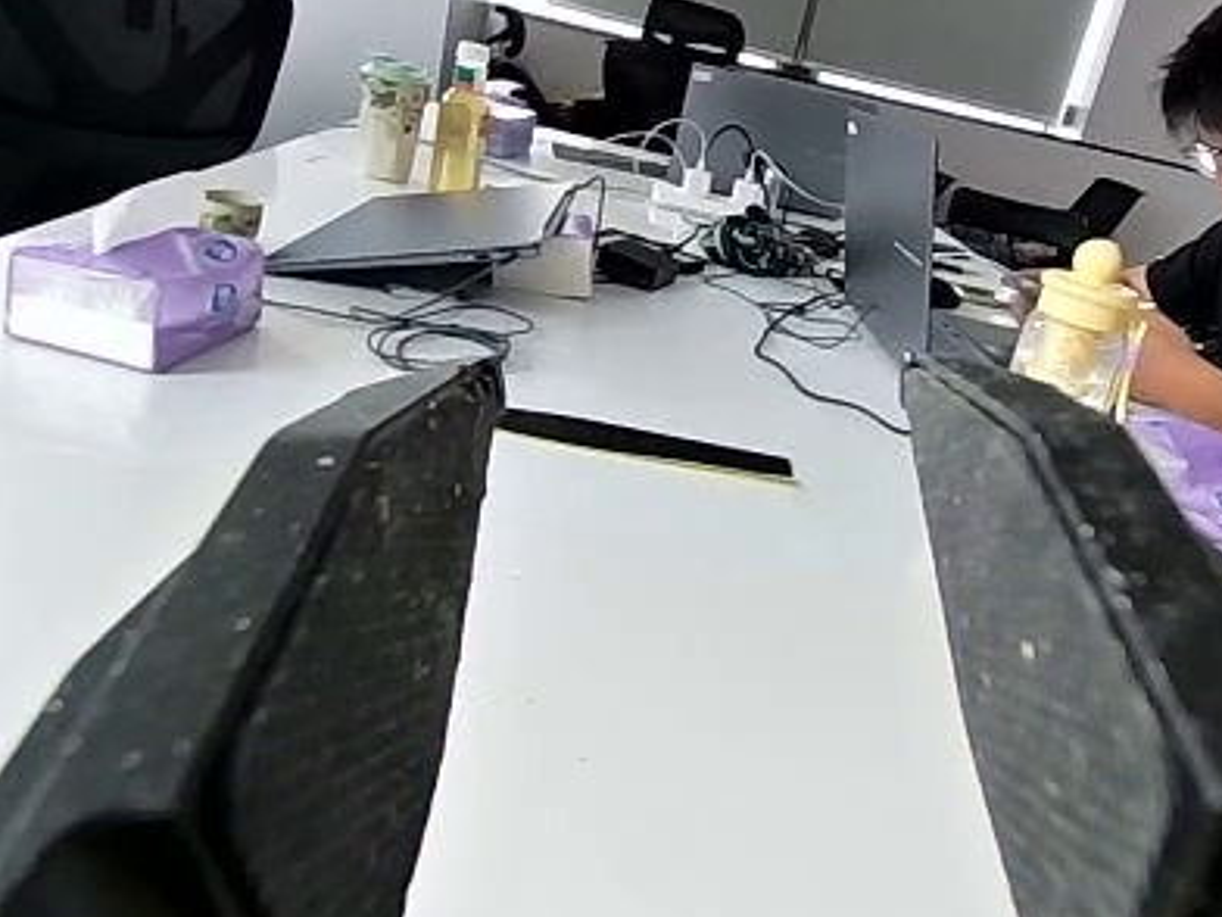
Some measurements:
Operator: To get rid of the purple box seen at (151, 304) with a single half-width crop, which side should I cut away, left or right?
Robot: left
Operator: Which side of the image centre is crowded by the laptop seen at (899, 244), left or right?
Robot: right
